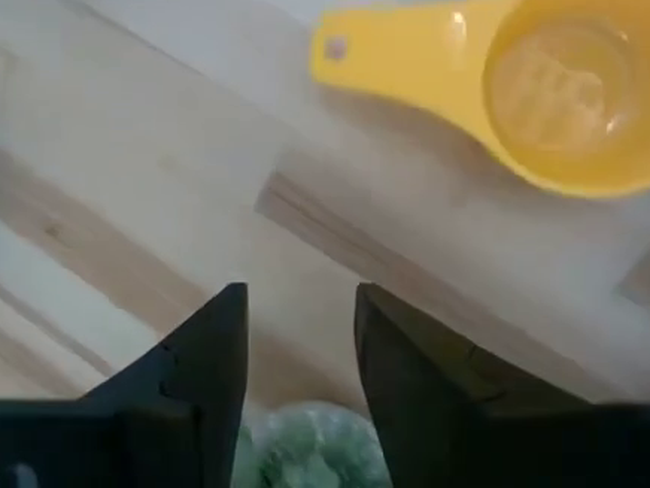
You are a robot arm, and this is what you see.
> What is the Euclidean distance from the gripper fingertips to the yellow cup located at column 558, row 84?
It measures 16.7 cm.
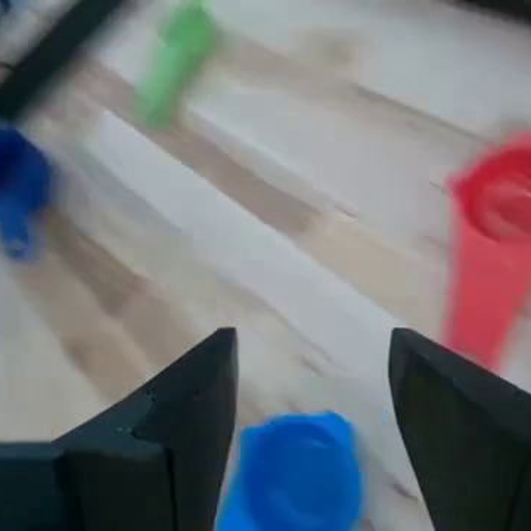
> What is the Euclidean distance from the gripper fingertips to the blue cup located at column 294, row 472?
It measures 18.8 cm.
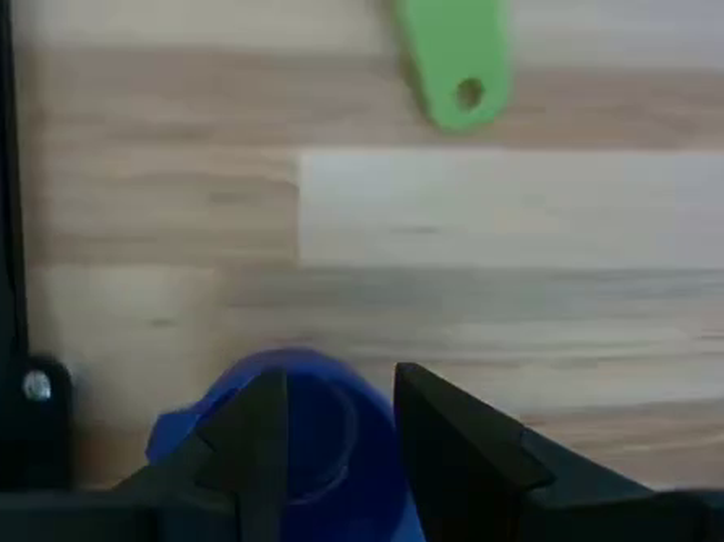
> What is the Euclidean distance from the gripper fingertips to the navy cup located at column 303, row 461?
It measures 8.1 cm.
